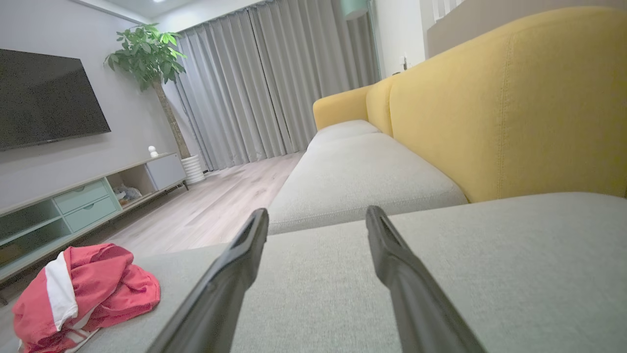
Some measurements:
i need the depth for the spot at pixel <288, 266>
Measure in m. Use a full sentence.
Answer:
The z-distance from the camera to the spot at pixel <288, 266> is 0.362 m.
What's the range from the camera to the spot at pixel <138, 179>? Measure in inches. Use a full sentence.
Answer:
The depth of the spot at pixel <138, 179> is 98.7 in.
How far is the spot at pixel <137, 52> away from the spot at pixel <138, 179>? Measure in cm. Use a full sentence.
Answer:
From the spot at pixel <137, 52> to the spot at pixel <138, 179> it is 147.8 cm.
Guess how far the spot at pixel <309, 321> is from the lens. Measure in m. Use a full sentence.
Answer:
The spot at pixel <309, 321> appears at a camera distance of 0.260 m.
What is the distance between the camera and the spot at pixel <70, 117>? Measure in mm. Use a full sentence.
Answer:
Looking through the camera, the spot at pixel <70, 117> is about 2034 mm away.
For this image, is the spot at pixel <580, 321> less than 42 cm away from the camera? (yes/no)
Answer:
yes
